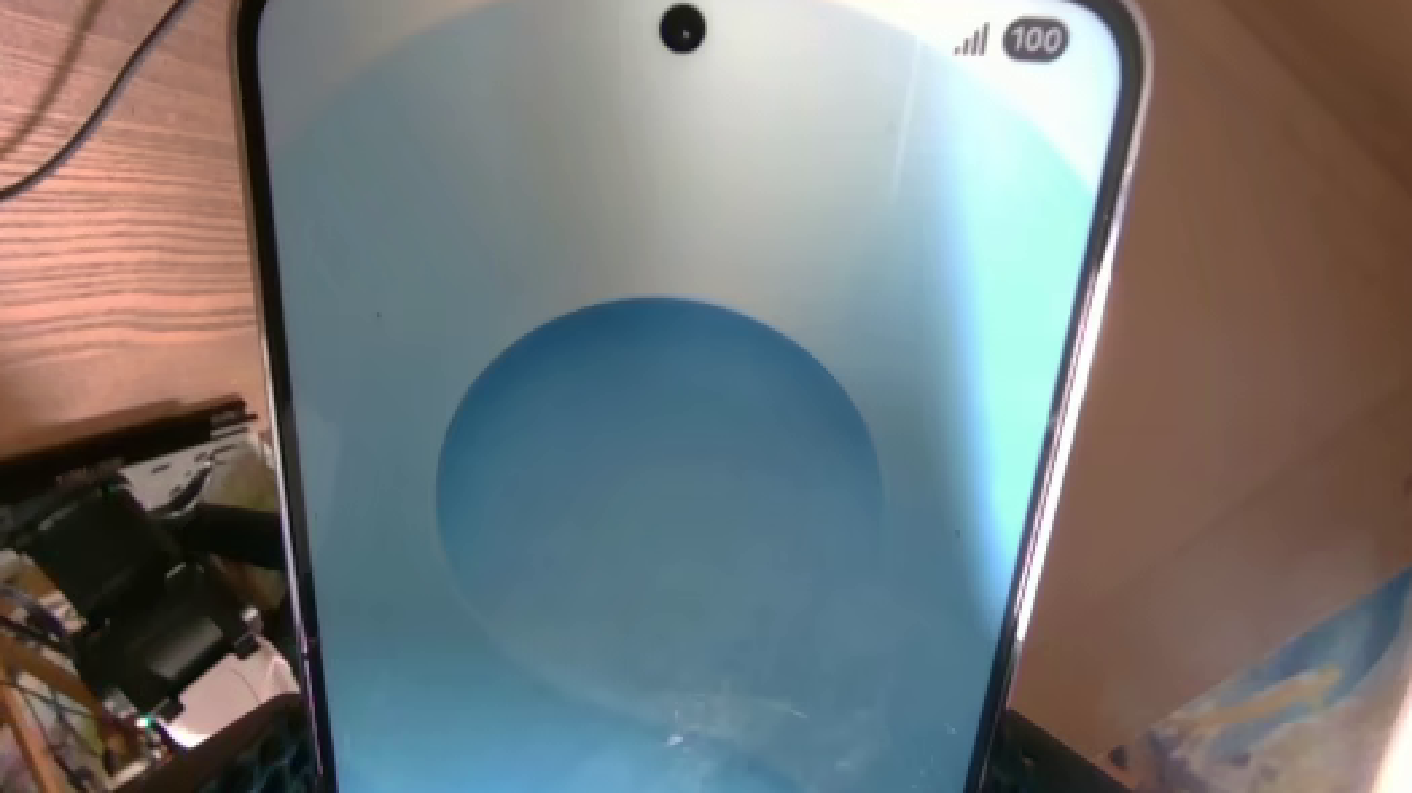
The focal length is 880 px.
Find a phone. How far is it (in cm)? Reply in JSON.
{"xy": [689, 200], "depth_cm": 6.9}
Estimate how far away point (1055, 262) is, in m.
0.070
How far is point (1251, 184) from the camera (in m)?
0.774
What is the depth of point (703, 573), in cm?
8.2
